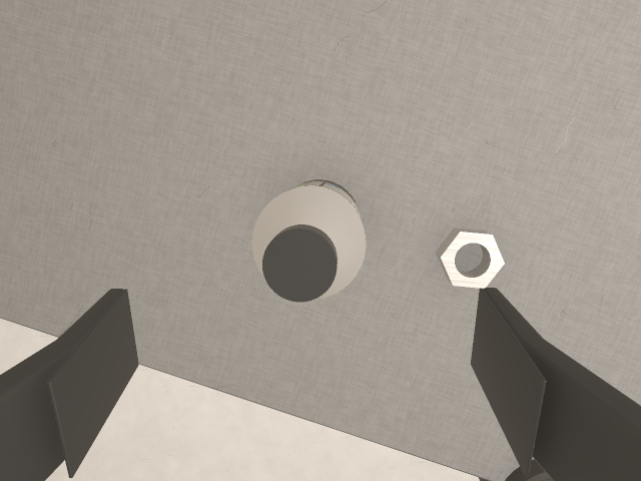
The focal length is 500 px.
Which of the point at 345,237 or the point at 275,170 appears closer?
the point at 345,237

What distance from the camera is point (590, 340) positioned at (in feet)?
1.218

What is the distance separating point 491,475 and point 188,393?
1.089 metres

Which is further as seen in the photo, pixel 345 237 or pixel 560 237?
pixel 560 237

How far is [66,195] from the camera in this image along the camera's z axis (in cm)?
37.3

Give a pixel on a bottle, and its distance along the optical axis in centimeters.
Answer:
(306, 248), 19.8 centimeters

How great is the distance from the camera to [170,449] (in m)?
1.368

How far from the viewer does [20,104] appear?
14.34 inches

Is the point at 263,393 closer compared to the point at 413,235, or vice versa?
the point at 413,235

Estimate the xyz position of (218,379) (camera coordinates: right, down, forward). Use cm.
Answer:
(-8.0, 10.9, 39.0)

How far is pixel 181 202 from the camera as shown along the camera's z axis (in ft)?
1.213

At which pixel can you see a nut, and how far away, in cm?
(482, 270), 35.4 cm

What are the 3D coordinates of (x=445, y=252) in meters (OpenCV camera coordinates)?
(0.086, 0.008, 0.346)

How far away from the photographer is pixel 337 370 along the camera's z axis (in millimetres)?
384

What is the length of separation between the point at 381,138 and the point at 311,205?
0.476 feet

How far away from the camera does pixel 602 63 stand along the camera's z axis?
34.1 centimetres

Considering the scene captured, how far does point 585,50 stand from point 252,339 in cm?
31.3

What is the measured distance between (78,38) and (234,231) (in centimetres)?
17.6

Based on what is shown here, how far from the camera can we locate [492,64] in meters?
0.344
